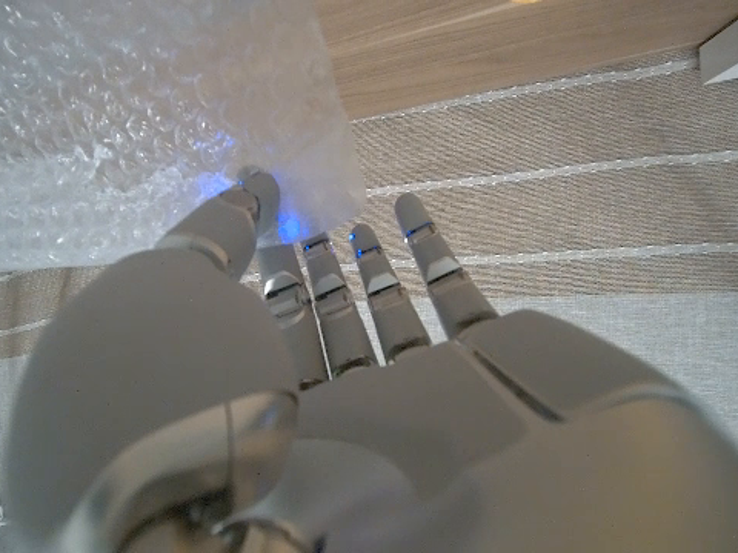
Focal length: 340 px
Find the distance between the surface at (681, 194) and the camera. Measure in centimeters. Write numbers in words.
Fifty-two centimetres.

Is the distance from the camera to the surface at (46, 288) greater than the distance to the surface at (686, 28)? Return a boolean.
True

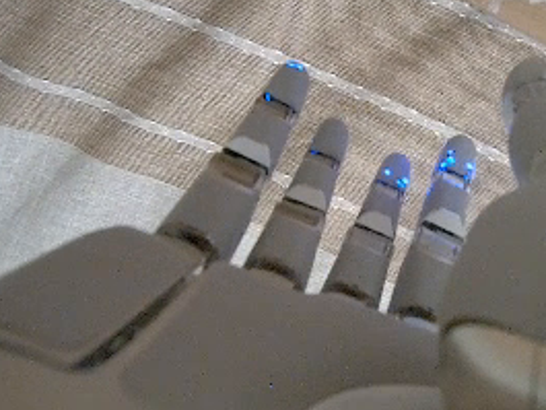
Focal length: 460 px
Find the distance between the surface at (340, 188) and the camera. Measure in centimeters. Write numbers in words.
Forty-eight centimetres.

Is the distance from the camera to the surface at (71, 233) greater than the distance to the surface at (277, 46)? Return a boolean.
True

